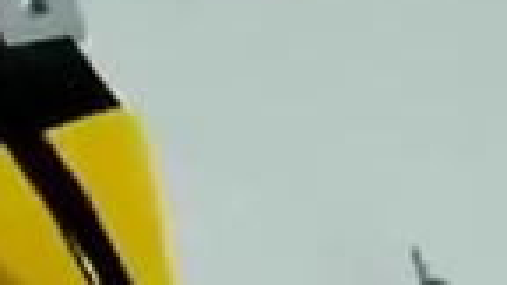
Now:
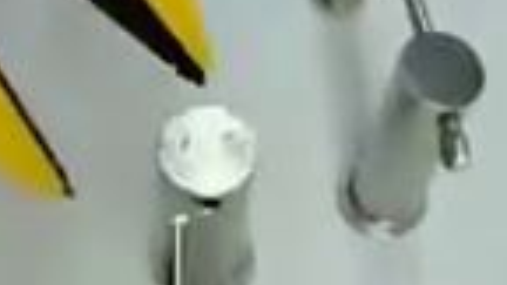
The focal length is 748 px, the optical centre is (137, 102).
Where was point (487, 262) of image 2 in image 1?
out of view
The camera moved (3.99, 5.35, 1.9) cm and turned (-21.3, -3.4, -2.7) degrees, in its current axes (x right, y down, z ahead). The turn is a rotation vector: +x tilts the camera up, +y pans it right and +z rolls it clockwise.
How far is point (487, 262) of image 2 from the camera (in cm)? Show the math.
In image 1: out of view, so can't triangulate
Estimated depth ~ 18.7 cm
